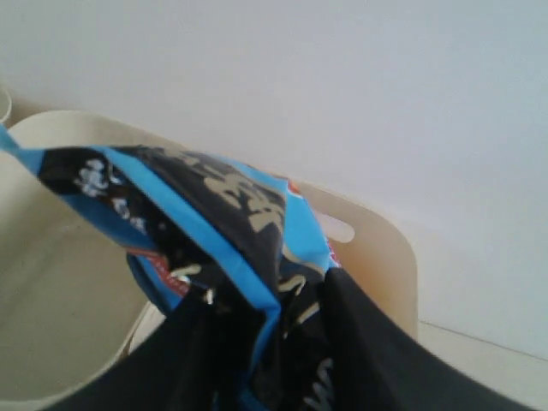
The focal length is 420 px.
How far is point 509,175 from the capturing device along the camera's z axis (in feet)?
1.174

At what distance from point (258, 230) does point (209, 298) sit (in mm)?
18

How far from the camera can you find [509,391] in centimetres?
46.0

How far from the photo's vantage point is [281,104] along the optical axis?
0.368 metres

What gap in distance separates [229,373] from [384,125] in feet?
1.033

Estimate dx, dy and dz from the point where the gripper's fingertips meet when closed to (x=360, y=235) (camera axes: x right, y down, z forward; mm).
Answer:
(87, 15, 297)

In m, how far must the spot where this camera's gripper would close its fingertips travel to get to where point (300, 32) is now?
0.253

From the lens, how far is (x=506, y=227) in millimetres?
394

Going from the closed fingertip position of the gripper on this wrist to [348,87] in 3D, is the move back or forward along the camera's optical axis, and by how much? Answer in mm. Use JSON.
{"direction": "forward", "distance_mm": 221}

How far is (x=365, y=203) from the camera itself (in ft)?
1.363

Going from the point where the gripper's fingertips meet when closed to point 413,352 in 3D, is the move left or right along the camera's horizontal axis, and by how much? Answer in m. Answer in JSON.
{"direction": "right", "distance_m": 0.024}

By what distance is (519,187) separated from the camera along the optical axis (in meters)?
0.364

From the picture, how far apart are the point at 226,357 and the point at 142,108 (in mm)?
366

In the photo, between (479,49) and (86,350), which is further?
(86,350)

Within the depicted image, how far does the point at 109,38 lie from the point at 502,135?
1.100 ft

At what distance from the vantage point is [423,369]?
6.5cm

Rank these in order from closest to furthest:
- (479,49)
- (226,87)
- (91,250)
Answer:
(479,49)
(226,87)
(91,250)

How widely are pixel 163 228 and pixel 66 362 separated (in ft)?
1.182

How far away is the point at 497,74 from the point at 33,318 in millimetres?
439

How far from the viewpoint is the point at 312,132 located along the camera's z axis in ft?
1.239

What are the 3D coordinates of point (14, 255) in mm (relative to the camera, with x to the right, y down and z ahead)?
(-250, 65, 414)

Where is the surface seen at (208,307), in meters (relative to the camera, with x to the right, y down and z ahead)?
(-0.013, 0.025, 0.088)

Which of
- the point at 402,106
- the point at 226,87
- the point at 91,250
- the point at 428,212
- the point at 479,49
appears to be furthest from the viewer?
the point at 91,250

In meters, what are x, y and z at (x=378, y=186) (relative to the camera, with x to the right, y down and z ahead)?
(0.100, -0.002, 0.399)

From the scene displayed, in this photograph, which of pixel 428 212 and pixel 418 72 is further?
pixel 428 212

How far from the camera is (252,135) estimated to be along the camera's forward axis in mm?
397

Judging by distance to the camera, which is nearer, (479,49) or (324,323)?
(324,323)
